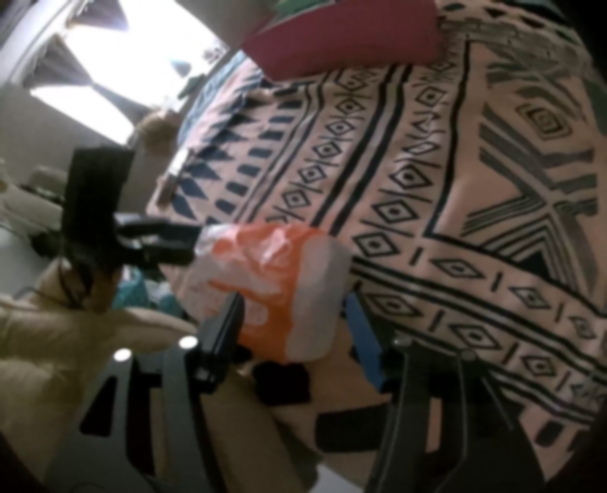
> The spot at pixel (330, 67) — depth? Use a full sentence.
Relative to the camera, the spot at pixel (330, 67) sits at a depth of 270 millimetres.
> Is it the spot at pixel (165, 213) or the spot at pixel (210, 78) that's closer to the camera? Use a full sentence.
Weighing the spot at pixel (165, 213) against the spot at pixel (210, 78) for camera distance, the nearer is the spot at pixel (165, 213).
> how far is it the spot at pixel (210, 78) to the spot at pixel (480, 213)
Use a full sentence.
The direct distance between the spot at pixel (210, 78) and the spot at pixel (480, 213) works out to 2481 millimetres.
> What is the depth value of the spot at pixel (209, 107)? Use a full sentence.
The picture puts the spot at pixel (209, 107) at a depth of 495 millimetres.
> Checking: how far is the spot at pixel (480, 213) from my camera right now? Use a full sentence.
The z-distance from the camera to the spot at pixel (480, 213) is 131 millimetres.
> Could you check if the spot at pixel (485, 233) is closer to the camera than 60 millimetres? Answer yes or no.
No.
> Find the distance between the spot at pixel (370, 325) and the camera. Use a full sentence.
The spot at pixel (370, 325) is at a depth of 82 millimetres.
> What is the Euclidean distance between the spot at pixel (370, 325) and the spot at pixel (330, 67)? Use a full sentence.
The estimated distance from the spot at pixel (330, 67) to the spot at pixel (370, 325) is 339 millimetres.
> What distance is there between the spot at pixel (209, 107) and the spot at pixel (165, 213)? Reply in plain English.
Straight-line distance, the spot at pixel (209, 107) to the spot at pixel (165, 213): 290 millimetres.
